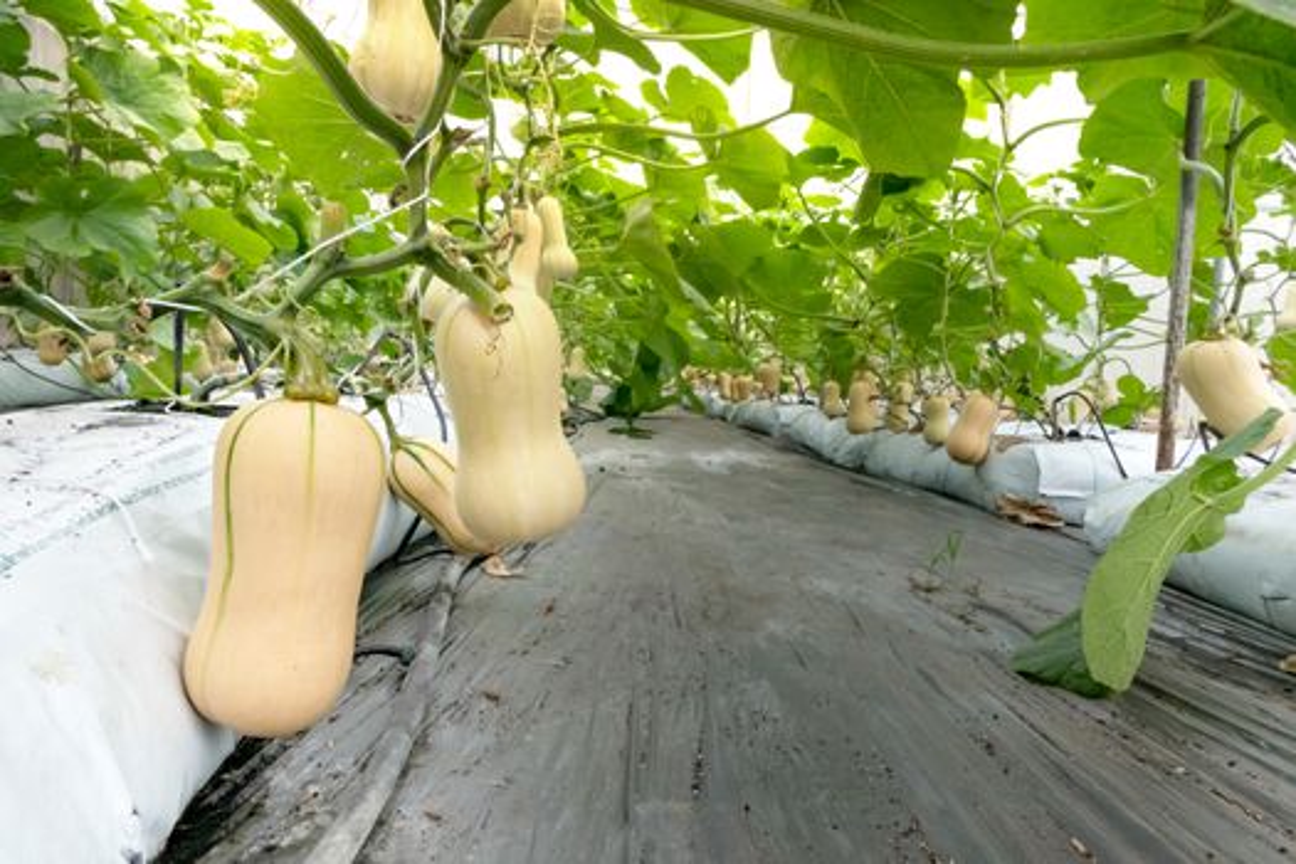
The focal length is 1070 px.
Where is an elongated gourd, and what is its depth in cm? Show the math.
Pixel: (285, 564)
Edge pixels: (253, 734), (312, 403)
Size in pixels = sqrt((312 - 253)**2 + (734 - 403)**2) = 336 px
Actual size ~ 24.8 cm
Distance from the camera = focal length * actual size / size in pixels = 1070 * 24.8 / 336 = 79.0 cm
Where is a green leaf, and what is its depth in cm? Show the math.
Pixel: (1158, 551)
Edge pixels: (1089, 670), (1267, 411)
Size in pixels = sqrt((1267 - 1089)**2 + (670 - 411)**2) = 314 px
Actual size ~ 23.3 cm
Distance from the camera = focal length * actual size / size in pixels = 1070 * 23.3 / 314 = 79.4 cm
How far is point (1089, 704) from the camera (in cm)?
118.3
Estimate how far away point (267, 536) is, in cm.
78.7
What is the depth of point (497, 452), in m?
0.877
